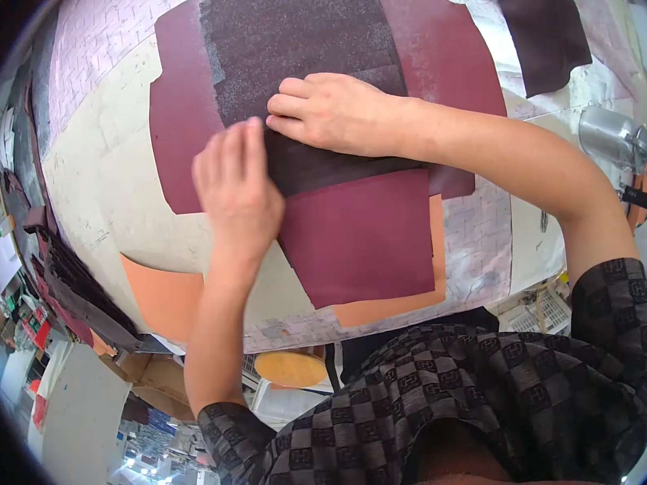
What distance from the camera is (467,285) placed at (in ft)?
1.372

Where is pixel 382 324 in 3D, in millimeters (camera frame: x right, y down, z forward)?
(118, 170, 483)

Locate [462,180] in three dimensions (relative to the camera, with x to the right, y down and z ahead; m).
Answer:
(0.199, -0.091, 0.308)

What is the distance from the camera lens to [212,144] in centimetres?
23.7

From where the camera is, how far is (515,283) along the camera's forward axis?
0.422 metres

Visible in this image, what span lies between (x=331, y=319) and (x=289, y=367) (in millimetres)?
482

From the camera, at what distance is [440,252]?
0.381m

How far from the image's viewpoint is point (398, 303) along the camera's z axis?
53.1cm

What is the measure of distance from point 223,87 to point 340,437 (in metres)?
0.412

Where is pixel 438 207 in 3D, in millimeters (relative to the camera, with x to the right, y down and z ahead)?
(170, -52, 338)

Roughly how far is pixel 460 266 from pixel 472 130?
287 millimetres

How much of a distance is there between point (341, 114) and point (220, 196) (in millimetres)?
148

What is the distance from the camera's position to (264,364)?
2.794 feet

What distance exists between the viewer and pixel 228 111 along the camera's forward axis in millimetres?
263

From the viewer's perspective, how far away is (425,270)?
1.232ft

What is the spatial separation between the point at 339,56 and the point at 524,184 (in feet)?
0.788

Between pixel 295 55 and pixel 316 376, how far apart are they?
992mm

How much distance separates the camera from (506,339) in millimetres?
187
